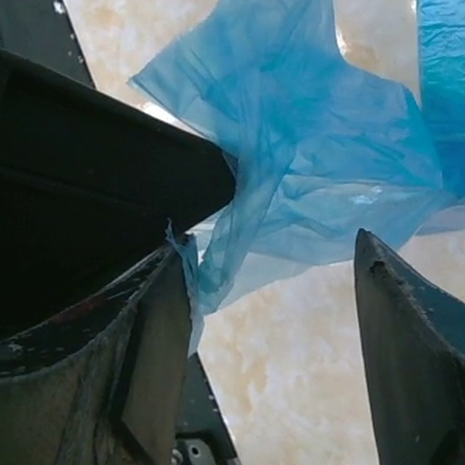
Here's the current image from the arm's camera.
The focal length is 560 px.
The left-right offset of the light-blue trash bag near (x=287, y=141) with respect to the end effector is 0.3 centimetres to the right.
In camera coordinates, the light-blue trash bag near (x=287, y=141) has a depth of 17.0 centimetres.
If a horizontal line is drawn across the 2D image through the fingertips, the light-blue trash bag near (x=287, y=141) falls above it.
